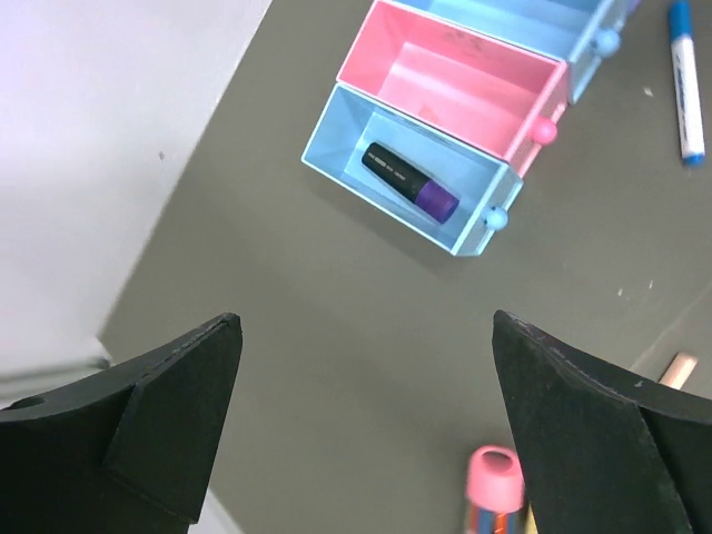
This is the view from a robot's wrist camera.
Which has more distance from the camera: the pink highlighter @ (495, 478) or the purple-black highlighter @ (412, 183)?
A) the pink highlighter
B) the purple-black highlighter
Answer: B)
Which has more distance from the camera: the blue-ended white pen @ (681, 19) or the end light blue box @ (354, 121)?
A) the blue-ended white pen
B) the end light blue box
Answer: B)
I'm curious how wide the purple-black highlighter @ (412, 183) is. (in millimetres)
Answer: 26 mm
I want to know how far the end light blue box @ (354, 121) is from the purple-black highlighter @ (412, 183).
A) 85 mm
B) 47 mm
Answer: A)
